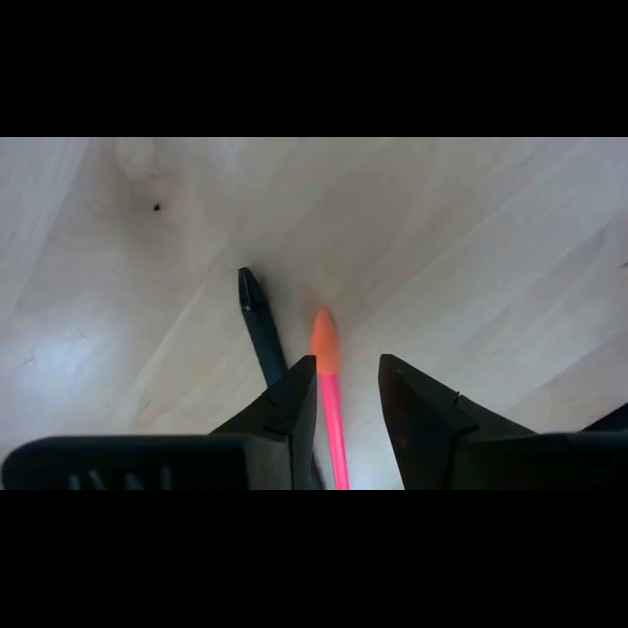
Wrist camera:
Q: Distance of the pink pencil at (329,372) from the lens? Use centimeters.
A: 13.2
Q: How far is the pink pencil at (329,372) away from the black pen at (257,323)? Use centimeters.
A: 3.8
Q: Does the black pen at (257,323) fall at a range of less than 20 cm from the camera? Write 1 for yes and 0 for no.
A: 1
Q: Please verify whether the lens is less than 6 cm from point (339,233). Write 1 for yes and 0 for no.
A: 0
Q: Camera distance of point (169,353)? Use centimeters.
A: 12.8
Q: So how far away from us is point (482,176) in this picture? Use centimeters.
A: 10.0
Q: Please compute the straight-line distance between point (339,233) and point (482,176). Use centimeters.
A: 4.9
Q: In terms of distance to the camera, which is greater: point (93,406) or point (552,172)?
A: point (93,406)
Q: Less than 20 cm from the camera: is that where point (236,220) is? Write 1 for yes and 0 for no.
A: 1
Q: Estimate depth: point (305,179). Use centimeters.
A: 9.9
